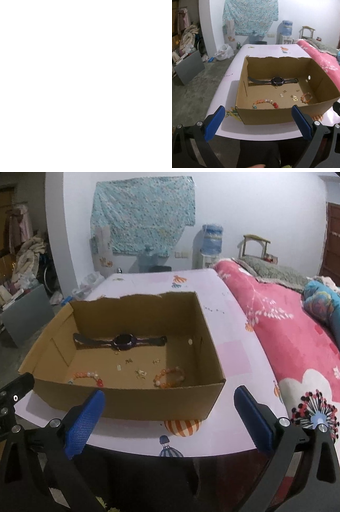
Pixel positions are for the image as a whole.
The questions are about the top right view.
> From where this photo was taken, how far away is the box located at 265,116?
18.3 cm.
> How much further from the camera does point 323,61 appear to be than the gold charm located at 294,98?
14.3 cm.
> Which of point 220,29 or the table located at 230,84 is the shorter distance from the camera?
The table located at 230,84.
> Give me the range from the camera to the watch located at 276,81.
34.3 cm.
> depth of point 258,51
61.4 cm.
